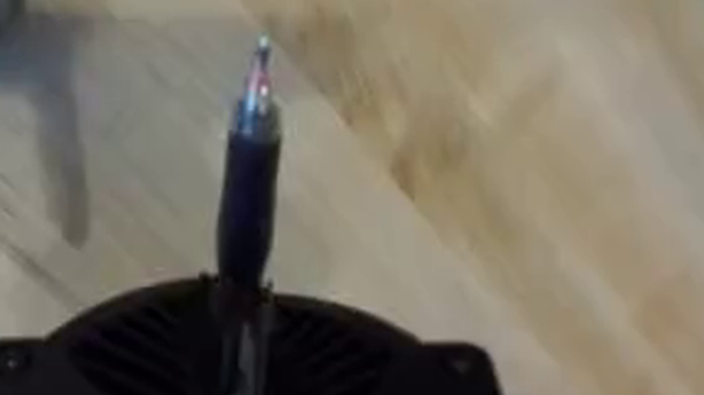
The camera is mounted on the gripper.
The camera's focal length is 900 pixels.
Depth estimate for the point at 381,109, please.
38.9 centimetres

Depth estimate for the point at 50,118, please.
33.6 centimetres

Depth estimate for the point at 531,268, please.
43.3 centimetres

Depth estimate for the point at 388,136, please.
39.2 centimetres

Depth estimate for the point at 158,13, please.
34.5 centimetres

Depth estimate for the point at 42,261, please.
34.4 centimetres

